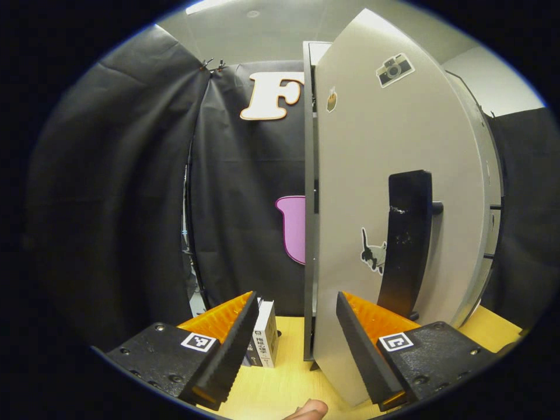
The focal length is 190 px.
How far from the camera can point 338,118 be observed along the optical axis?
0.748ft

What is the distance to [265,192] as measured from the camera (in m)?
0.666

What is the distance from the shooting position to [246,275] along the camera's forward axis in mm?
705

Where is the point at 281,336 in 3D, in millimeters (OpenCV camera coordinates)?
(-10, 578, 592)

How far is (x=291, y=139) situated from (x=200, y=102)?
1.493 feet

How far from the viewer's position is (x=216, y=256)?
26.49 inches

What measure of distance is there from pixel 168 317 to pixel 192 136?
0.807 m

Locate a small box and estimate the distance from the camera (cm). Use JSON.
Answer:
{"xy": [266, 332], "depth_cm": 37.0}

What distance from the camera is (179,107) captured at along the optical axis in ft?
1.738

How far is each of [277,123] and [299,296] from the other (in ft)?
2.567

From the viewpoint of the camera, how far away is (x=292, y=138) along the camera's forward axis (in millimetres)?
629

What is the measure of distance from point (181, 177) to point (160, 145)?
0.164 meters

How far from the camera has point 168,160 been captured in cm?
55.2

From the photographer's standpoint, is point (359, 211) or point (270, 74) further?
point (270, 74)

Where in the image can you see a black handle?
(407,245)

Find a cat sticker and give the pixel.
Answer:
(372, 252)

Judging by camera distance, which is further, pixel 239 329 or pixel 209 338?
pixel 239 329

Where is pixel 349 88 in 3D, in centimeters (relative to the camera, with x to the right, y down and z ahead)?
(8.8, -18.9, 18.8)

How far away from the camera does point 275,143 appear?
64.0cm

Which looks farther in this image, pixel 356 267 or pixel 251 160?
pixel 251 160
